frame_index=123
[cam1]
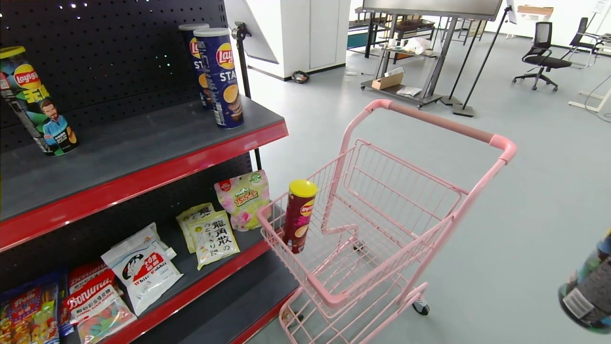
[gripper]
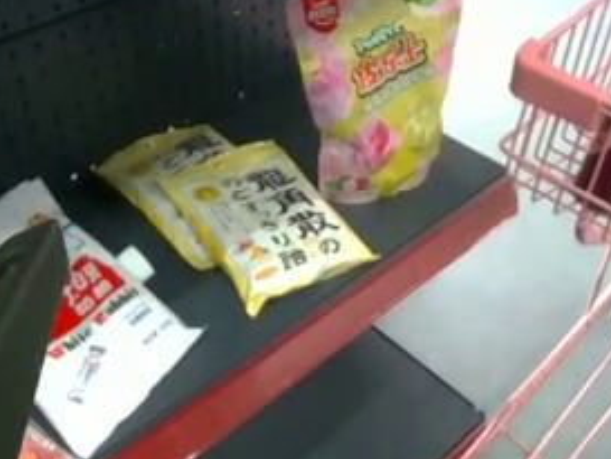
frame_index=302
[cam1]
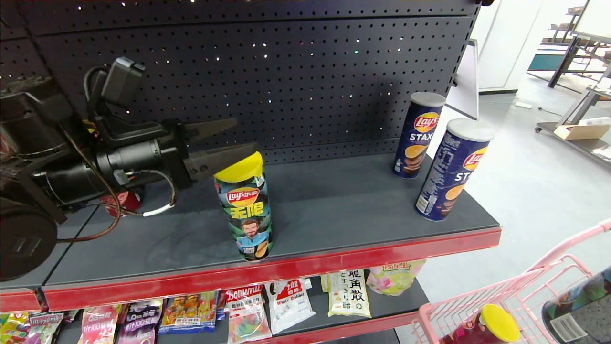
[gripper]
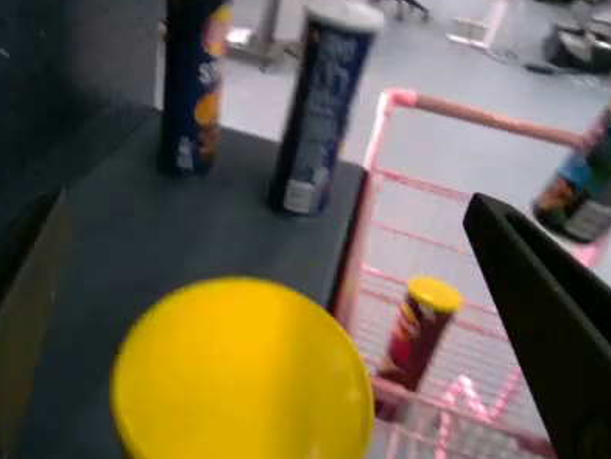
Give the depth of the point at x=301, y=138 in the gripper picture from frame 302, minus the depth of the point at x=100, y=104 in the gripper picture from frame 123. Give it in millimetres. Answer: -243 millimeters
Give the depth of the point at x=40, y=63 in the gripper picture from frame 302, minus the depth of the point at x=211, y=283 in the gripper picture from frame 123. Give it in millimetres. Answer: -207 millimeters
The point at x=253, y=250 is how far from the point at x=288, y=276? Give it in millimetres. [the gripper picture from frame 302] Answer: approximately 47 millimeters
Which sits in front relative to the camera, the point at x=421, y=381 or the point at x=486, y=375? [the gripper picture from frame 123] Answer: the point at x=421, y=381
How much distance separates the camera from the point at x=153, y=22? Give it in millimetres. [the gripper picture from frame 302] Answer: approximately 622 millimeters
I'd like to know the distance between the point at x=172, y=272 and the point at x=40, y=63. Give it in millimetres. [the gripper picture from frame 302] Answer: approximately 223 millimeters
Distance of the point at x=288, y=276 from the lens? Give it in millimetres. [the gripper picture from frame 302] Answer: approximately 455 millimeters
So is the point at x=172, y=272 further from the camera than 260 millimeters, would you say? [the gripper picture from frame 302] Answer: yes
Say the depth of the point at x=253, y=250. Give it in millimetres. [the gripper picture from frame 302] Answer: approximately 477 millimeters
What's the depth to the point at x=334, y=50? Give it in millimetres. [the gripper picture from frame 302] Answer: approximately 436 millimeters
